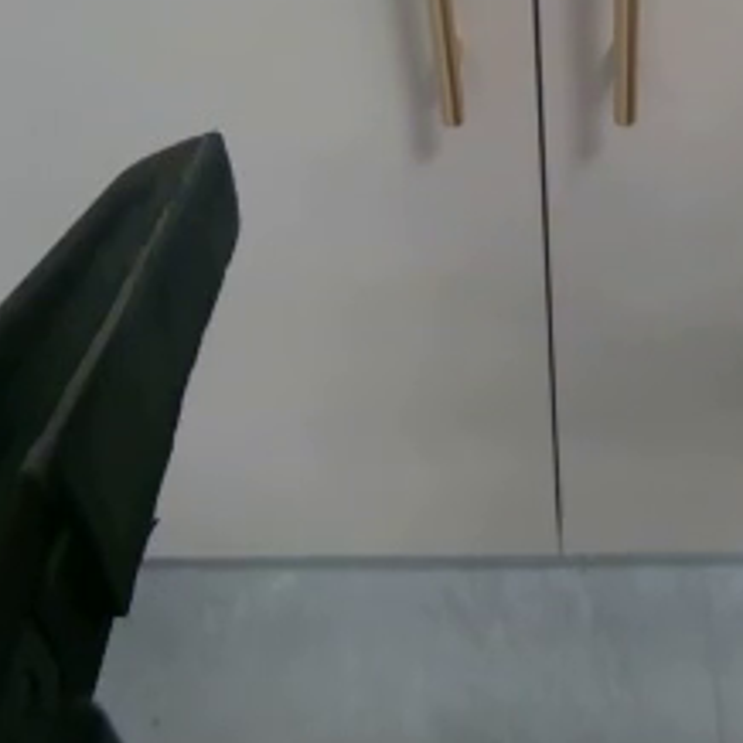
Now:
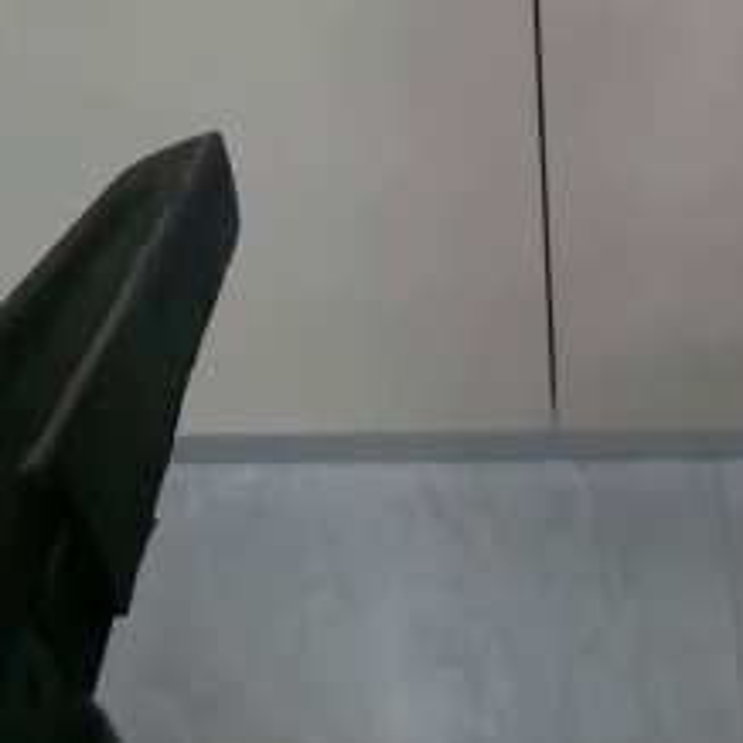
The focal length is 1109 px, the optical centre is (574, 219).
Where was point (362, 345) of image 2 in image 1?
[394, 491]
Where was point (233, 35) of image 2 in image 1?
[295, 274]
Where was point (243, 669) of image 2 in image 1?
out of view
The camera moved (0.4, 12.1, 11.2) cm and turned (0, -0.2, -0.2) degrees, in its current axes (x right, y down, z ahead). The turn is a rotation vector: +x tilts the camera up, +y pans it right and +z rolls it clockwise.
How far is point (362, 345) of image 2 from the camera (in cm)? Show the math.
Match in image 1: (394, 491)
Lens distortion: small
Corrected for the turn = (394, 491) rotated by (0, 0.2, 0.2) degrees = (397, 490)
Disparity in y = 490 - 345 = 145 px
Pixels from centre = 490 - 219 = 271 px
Depth = (focal length × move down - pixels from centre × move ahead) / disparity = (1109 × 12.1 - 271 × 11.2) / 145 = (13418.9 - 3035.2) / 145 = 10383.7 / 145 = 71.6 cm
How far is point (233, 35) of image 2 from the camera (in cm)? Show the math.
Match in image 1: (295, 274)
Lens distortion: small
Corrected for the turn = (295, 274) rotated by (0, 0.2, 0.2) degrees = (299, 273)
Disparity in y = 273 - 35 = 238 px
Pixels from centre = 273 - 219 = 54 px
Depth = (focal length × move down - pixels from centre × move ahead) / disparity = (1109 × 12.1 - 54 × 11.2) / 238 = (13418.9 - 604.8) / 238 = 12814.1 / 238 = 53.8 cm
